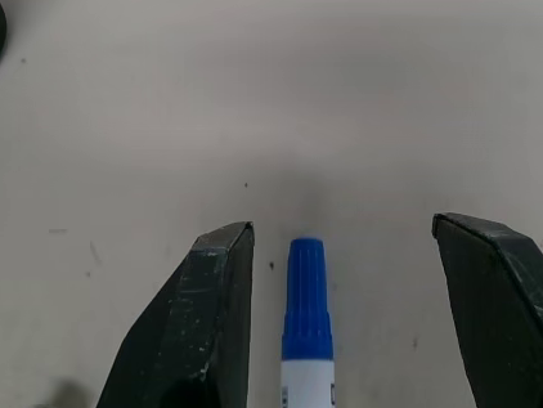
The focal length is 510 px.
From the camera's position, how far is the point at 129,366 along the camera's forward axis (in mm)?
64

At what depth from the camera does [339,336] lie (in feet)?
0.490

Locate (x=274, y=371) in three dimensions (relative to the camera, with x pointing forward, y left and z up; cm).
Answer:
(15.0, -0.1, -4.9)

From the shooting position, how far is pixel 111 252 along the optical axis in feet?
0.531

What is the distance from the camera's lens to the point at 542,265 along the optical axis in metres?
0.072

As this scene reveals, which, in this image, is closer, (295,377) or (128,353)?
(128,353)

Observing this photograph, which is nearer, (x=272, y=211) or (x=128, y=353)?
(x=128, y=353)

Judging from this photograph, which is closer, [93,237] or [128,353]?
[128,353]

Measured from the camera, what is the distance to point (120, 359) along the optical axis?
6.5cm

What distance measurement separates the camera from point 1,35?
0.630 ft

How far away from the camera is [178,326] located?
0.067 m

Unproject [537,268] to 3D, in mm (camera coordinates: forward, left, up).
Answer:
(72, -39, -9)

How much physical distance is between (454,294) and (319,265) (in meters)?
0.057

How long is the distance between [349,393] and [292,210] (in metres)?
0.057

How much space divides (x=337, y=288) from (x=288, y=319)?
0.019m

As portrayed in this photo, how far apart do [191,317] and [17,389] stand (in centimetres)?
11.0

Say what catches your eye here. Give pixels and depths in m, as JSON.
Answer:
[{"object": "blue cap", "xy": [306, 306], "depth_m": 0.144}]

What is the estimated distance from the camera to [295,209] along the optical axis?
0.163 metres
